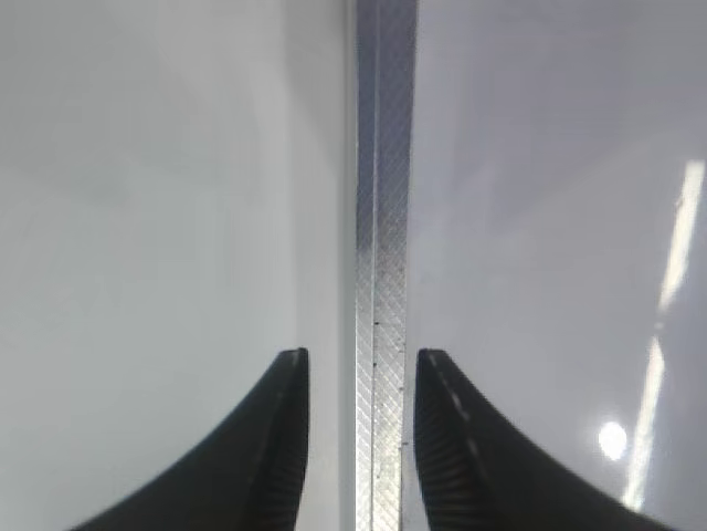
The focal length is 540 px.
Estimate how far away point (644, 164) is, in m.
0.188
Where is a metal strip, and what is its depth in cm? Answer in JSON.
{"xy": [387, 22], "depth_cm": 15.8}
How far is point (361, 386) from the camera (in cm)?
19.3
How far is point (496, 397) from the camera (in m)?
0.207
